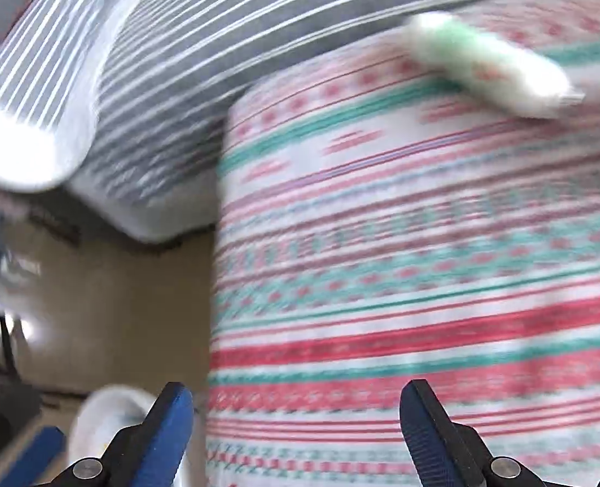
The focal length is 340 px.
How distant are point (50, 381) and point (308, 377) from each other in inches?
45.74

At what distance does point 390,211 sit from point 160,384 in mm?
695

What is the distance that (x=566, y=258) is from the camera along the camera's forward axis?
0.548 feet

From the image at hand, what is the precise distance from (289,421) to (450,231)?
0.147 metres

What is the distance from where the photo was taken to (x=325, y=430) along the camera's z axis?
20.1 cm

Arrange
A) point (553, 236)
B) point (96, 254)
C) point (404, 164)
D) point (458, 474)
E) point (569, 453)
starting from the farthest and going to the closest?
1. point (96, 254)
2. point (404, 164)
3. point (553, 236)
4. point (569, 453)
5. point (458, 474)

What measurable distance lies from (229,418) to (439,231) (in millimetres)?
181

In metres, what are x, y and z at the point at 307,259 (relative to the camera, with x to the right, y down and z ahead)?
(0.005, 0.010, 0.248)

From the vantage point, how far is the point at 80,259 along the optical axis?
3.543ft

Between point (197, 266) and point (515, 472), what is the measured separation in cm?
77.7

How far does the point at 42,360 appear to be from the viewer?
1044 mm

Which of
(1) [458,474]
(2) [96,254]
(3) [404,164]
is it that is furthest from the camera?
(2) [96,254]

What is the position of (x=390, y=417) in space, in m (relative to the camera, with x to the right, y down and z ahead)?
(0.049, 0.092, 0.186)

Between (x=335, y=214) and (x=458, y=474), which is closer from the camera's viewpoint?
(x=458, y=474)

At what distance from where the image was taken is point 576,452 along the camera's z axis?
13.0 cm

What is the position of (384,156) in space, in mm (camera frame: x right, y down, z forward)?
(55, -58, 245)

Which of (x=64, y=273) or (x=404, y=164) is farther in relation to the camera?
(x=64, y=273)

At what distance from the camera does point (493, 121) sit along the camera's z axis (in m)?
0.213

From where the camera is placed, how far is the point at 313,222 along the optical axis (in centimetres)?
25.5

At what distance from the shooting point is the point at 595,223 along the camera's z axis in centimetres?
16.3

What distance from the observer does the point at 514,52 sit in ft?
0.538

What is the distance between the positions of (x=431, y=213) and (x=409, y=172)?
0.106 feet

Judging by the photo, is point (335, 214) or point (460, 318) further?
point (335, 214)
